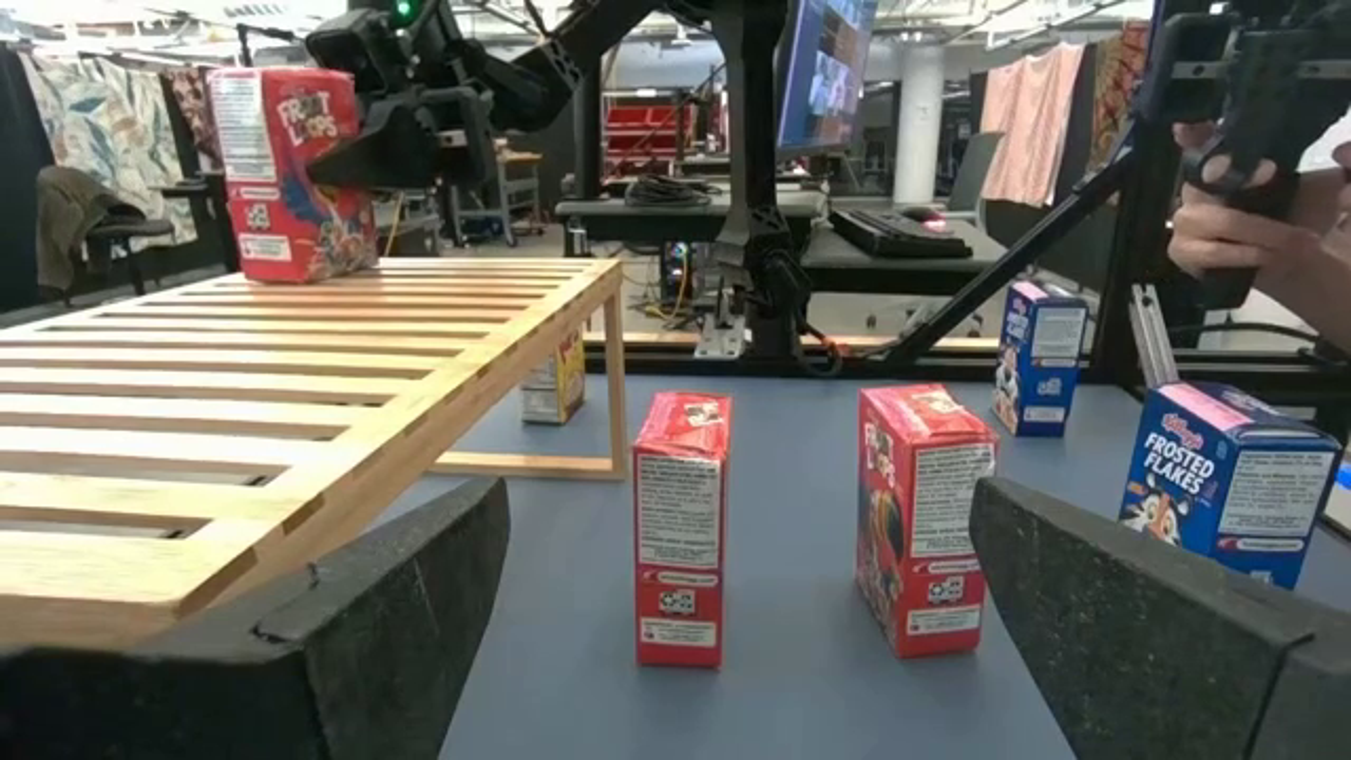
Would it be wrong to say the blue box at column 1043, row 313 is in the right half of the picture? No.
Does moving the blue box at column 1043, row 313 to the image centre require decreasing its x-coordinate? Yes.
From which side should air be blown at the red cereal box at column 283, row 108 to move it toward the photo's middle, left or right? Left.
